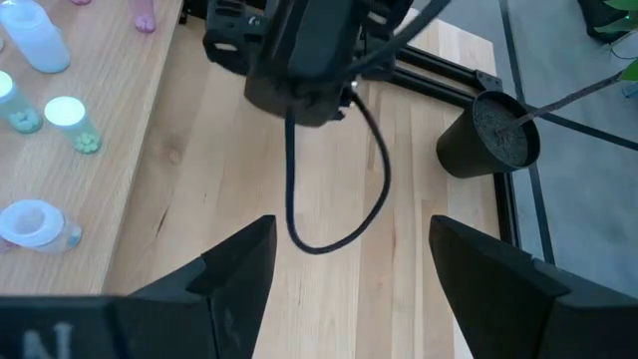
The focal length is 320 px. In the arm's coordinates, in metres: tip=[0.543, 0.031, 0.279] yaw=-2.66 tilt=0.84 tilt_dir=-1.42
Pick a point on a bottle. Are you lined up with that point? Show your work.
Bottle: at (34, 34)
Going straight down, the gripper lands at: (246, 294)
Error right in the picture ≈ -0.218 m
Error up in the picture ≈ 0.202 m
Picture right, in the arm's axes = (cos(yaw), sin(yaw)) = (cos(-2.66), sin(-2.66)) = (-0.886, -0.463)
Picture up, in the arm's axes = (-sin(yaw), cos(yaw)) = (0.463, -0.886)
Move = error right × picture right + error up × picture up = -0.218 × (-0.886, -0.463) + 0.202 × (0.463, -0.886) = (0.287, -0.078) m
New position = tip + move = (0.543, 0.031) + (0.287, -0.078) = (0.830, -0.047) m
Length of the move = √(0.287² + (-0.078)²) = 0.297 m
Lined up (within 0.02 m)? 0.297 ≥ 0.02, so no
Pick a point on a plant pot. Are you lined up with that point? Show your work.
Plant pot: at (469, 160)
Going straight down, the gripper lands at: (246, 294)
Error right in the picture ≈ 0.294 m
Error up in the picture ≈ 0.187 m
Picture right, in the arm's axes = (cos(yaw), sin(yaw)) = (cos(-2.66), sin(-2.66)) = (-0.886, -0.463)
Picture up, in the arm's axes = (-sin(yaw), cos(yaw)) = (0.463, -0.886)
Move = error right × picture right + error up × picture up = 0.294 × (-0.886, -0.463) + 0.187 × (0.463, -0.886) = (-0.174, -0.302) m
New position = tip + move = (0.543, 0.031) + (-0.174, -0.302) = (0.369, -0.271) m
Length of the move = √((-0.174)² + (-0.302)²) = 0.349 m
Lined up (within 0.02 m)? 0.349 ≥ 0.02, so no
